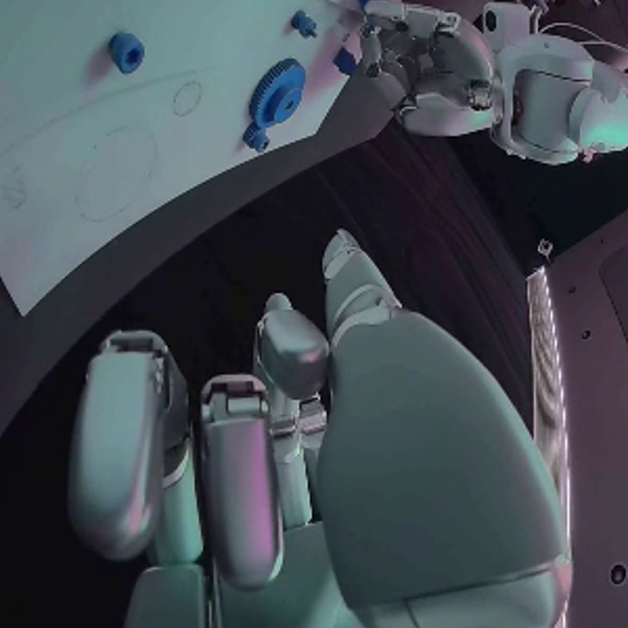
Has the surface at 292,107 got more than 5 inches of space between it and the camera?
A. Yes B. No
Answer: A
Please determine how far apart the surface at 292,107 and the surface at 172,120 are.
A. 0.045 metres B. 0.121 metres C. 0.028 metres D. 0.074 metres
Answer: B
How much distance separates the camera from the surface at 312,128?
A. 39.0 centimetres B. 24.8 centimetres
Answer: A
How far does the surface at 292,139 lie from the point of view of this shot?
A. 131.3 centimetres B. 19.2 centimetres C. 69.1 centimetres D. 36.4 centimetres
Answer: D
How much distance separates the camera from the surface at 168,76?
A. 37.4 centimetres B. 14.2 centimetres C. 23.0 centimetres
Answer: B
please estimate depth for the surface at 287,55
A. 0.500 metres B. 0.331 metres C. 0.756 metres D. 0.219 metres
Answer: D
